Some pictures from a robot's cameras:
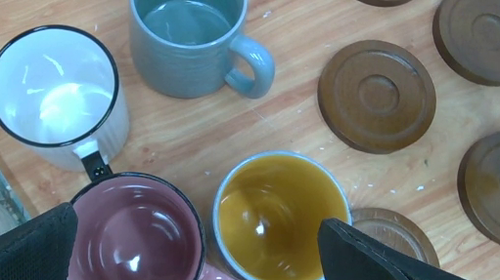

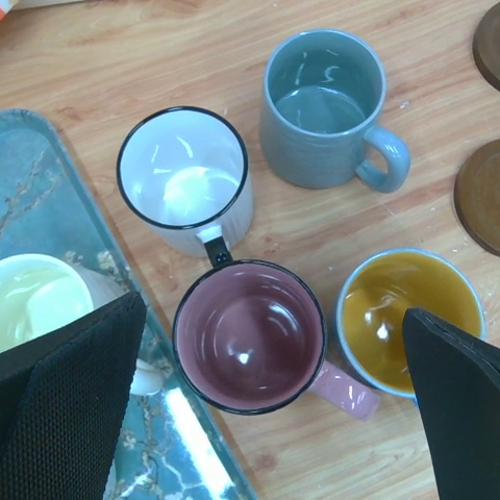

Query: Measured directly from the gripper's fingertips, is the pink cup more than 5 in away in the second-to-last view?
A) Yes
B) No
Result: A)
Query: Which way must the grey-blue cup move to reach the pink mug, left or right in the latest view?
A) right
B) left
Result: B)
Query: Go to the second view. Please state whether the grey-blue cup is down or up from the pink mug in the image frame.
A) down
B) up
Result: B)
